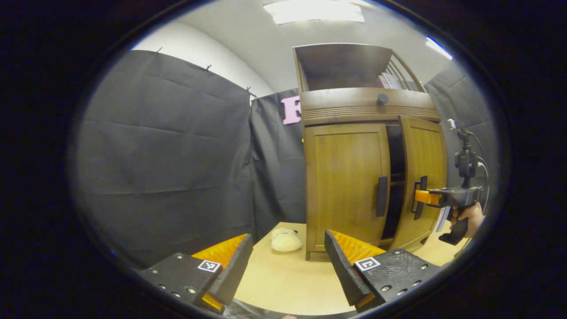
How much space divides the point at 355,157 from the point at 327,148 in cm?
7.7

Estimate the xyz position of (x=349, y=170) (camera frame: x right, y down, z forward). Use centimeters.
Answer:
(16.6, 2.5, 32.4)

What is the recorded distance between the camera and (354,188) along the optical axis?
317 mm

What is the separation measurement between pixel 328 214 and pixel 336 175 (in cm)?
11.9

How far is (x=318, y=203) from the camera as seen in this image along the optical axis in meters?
0.345

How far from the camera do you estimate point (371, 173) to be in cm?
30.4

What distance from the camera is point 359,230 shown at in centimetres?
30.3

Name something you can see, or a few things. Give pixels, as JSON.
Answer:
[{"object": "desk", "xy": [287, 279]}, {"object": "cabinet", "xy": [367, 104]}]

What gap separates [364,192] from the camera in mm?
308

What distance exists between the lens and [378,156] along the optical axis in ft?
0.982

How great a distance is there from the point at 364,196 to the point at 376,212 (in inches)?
2.65

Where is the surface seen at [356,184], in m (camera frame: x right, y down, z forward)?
(0.184, 0.064, 0.316)

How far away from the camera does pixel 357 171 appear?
1.041 feet

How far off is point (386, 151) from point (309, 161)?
206 mm

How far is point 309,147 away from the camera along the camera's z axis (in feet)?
1.170
